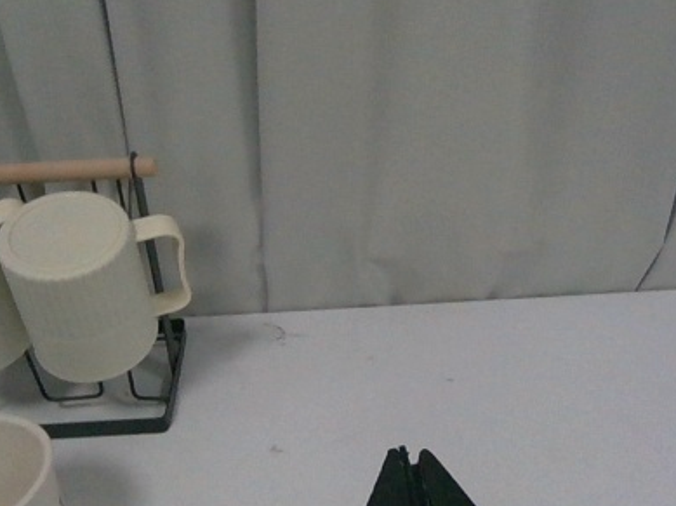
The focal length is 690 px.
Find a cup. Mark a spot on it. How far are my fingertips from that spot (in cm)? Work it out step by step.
Where the fingertips would meet: pixel (380, 463), depth ≈ 10.0 cm
Cup: pixel (68, 251), depth ≈ 39.1 cm
Ahead = object depth - fingertip depth = 39.1 - 10.0 = 29.1 cm
Right of the fingertips ≈ -15.4 cm
Down from the fingertips ≈ -5.4 cm
Distance = sqrt(ahead^2 + right^2 + down^2) = sqrt(29.1^2 + (-15.4)^2 + (-5.4)^2) = 33.4 cm
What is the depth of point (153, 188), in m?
0.532
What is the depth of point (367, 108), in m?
0.499
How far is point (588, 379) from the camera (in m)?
0.537
